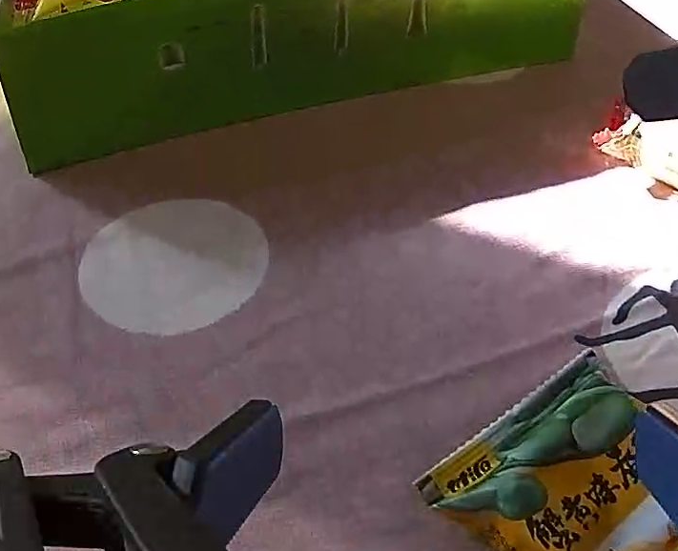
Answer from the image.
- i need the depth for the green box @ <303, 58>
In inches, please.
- 11.8 in, roughly.
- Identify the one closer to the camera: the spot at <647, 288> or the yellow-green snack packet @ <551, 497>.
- The yellow-green snack packet @ <551, 497> is in front.
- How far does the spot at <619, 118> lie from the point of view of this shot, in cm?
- Somewhere near 29.2 cm.
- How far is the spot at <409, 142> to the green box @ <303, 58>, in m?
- Around 0.059 m.
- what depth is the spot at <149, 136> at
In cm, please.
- 30.1 cm from the camera.
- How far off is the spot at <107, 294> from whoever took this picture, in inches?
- 9.7 in.
